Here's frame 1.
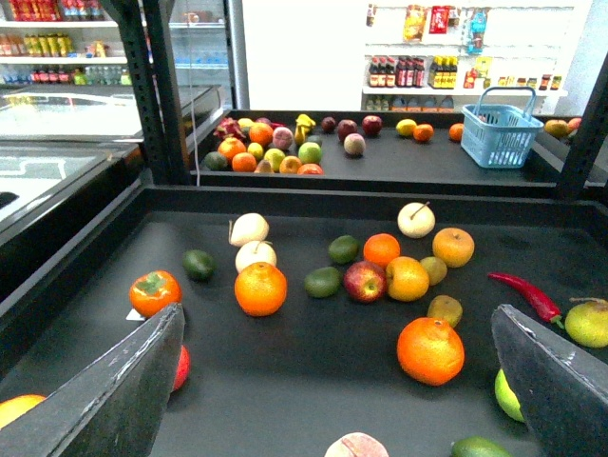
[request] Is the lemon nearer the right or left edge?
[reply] right
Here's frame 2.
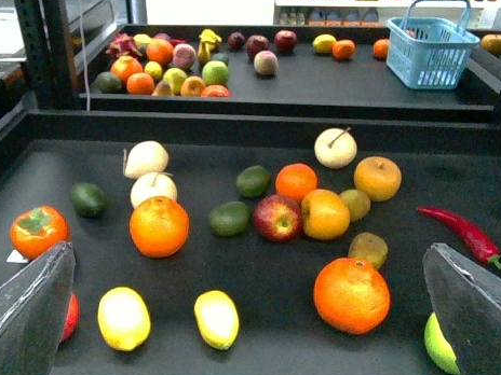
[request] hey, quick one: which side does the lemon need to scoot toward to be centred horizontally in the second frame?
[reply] right
